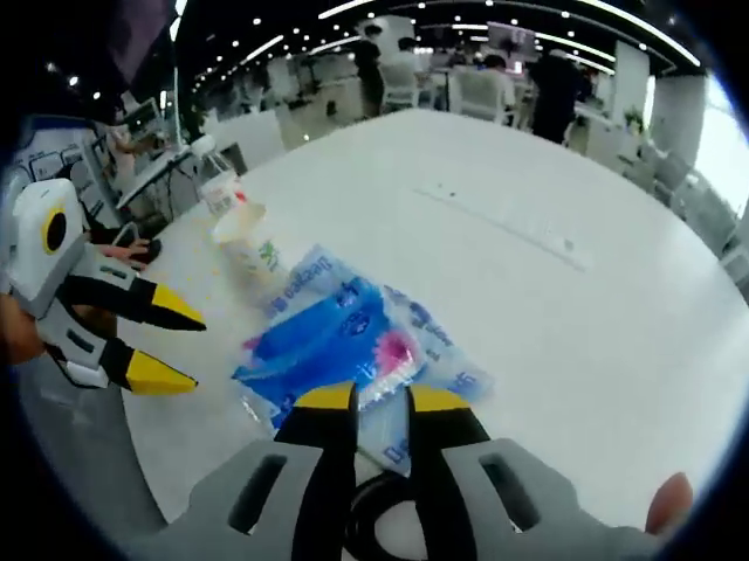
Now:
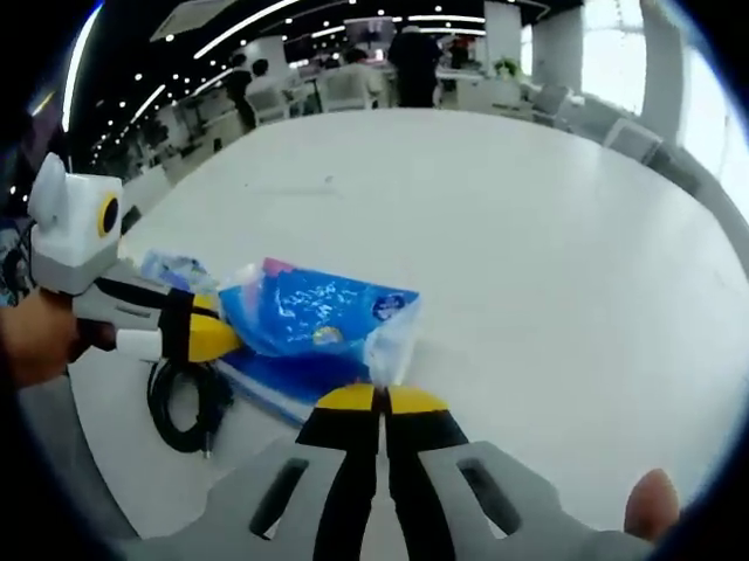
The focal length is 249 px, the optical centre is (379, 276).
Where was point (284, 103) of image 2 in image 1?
[415, 87]
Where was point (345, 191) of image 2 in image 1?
[590, 275]
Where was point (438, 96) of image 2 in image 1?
[569, 131]
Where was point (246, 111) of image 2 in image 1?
[371, 83]
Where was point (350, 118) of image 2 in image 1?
[532, 145]
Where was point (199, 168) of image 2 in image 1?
[343, 133]
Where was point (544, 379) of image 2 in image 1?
out of view
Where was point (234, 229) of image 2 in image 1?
[468, 271]
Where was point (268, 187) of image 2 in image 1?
[491, 216]
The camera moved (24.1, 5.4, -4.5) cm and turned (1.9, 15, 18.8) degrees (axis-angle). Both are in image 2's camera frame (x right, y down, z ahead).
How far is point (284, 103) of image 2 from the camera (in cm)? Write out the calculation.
In image 1: (415, 87)
Lens distortion: too large to triangulate
Depth by eye ≈ 214.8 cm
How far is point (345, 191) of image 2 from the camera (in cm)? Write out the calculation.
In image 1: (590, 275)
Lens distortion: too large to triangulate
Depth by eye ≈ 34.6 cm
